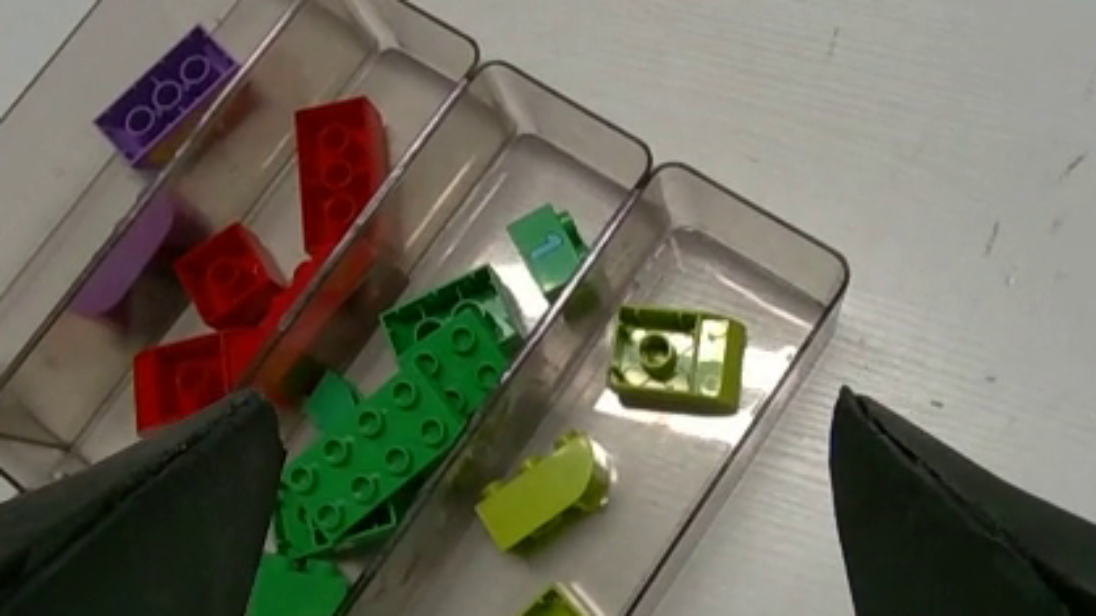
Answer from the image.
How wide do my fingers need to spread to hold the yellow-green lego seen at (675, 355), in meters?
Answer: It's about 0.048 m across.
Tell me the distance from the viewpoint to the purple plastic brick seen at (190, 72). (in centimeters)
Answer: Close to 44.8 cm.
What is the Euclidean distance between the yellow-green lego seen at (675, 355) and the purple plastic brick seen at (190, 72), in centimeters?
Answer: It comes to 25.0 cm.
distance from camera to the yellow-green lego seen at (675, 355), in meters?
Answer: Somewhere near 0.378 m.
